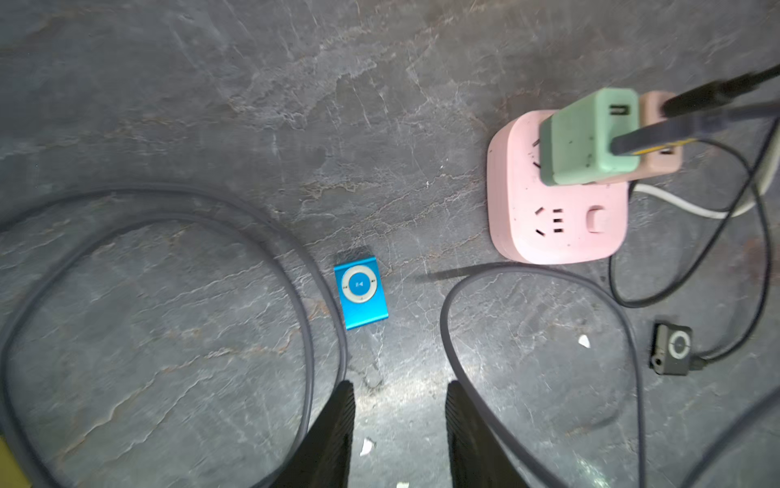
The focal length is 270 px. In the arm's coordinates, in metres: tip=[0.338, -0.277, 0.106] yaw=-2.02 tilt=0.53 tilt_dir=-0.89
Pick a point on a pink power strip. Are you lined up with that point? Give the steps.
Pink power strip: pixel (551, 224)
Going straight down, the gripper lands at: (366, 325)
Gap right in the picture ~ 0.122 m
Gap up in the picture ~ 0.060 m
Picture right, in the arm's axes = (cos(yaw), sin(yaw)) = (cos(-2.02), sin(-2.02)) = (-0.434, -0.901)
Picture up, in the arm's axes = (-sin(yaw), cos(yaw)) = (0.901, -0.434)
Move = gap right * picture right + gap up * picture up = 0.122 * (-0.434, -0.901) + 0.060 * (0.901, -0.434) = (0.001, -0.136) m
Goal = tip + move = (0.338, -0.277) + (0.001, -0.136) = (0.339, -0.413) m
Distance to move = sqrt(0.001**2 + (-0.136)**2) = 0.136 m
Lined up (within 0.02 m)? 0.136 >= 0.02, so no
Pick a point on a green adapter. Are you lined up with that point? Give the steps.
Green adapter: pixel (578, 133)
Going straight down, the gripper lands at: (366, 325)
Gap right in the picture ~ 0.110 m
Gap up in the picture ~ 0.105 m
Picture right, in the arm's axes = (cos(yaw), sin(yaw)) = (cos(-2.02), sin(-2.02)) = (-0.434, -0.901)
Picture up, in the arm's axes = (-sin(yaw), cos(yaw)) = (0.901, -0.434)
Move = gap right * picture right + gap up * picture up = 0.110 * (-0.434, -0.901) + 0.105 * (0.901, -0.434) = (0.047, -0.145) m
Goal = tip + move = (0.338, -0.277) + (0.047, -0.145) = (0.385, -0.422) m
Distance to move = sqrt(0.047**2 + (-0.145)**2) = 0.152 m
Lined up (within 0.02 m)? 0.152 >= 0.02, so no
